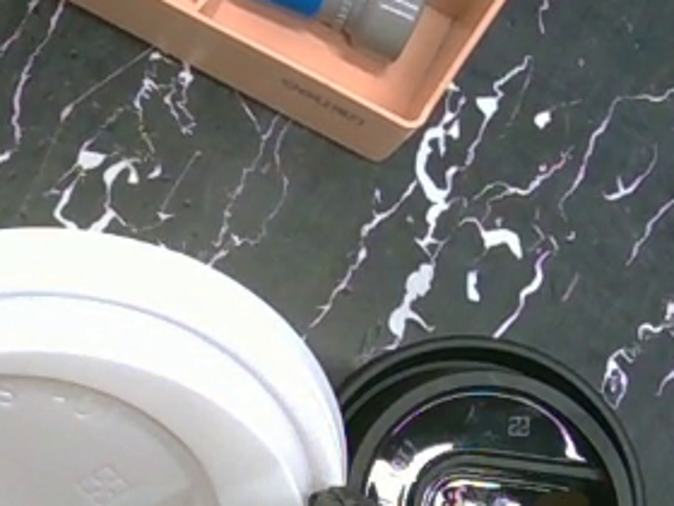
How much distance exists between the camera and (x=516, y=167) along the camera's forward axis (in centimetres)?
41.5

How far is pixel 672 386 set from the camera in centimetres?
41.3

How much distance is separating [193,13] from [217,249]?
83mm

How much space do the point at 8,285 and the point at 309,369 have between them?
0.044 meters

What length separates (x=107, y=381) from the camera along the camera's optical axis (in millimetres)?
128

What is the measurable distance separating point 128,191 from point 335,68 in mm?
88

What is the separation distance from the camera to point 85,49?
1.270 ft

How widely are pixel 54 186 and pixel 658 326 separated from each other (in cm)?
22.7

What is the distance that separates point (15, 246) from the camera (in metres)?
0.130

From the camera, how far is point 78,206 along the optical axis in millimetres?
376

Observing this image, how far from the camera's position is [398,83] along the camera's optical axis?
1.337 feet

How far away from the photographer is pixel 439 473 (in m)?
0.264

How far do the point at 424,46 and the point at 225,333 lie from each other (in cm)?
28.6

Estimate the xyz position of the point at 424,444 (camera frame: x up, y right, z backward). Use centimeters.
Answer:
(-4.7, 2.1, -26.5)

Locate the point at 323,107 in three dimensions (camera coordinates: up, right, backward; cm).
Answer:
(4.9, -0.6, -37.6)

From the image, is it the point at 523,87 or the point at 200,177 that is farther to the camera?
the point at 523,87

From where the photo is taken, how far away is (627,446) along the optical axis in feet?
0.911

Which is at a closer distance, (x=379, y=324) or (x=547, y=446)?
(x=547, y=446)

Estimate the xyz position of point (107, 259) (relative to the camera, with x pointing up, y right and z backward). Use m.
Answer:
(-0.001, -0.029, -0.133)

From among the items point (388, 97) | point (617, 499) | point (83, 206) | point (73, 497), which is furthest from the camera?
point (388, 97)

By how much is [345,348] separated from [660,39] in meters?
0.166

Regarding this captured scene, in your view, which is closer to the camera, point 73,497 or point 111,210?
point 73,497

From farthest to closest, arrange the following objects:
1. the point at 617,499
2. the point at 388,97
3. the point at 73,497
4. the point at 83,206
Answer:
the point at 388,97, the point at 83,206, the point at 617,499, the point at 73,497
